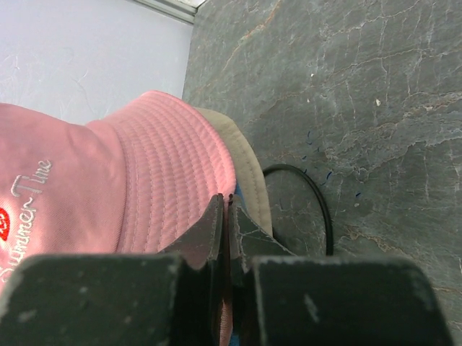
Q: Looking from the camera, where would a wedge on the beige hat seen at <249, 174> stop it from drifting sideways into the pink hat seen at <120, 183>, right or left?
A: Left
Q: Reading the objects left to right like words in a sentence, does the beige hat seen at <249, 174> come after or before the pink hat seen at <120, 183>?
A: After
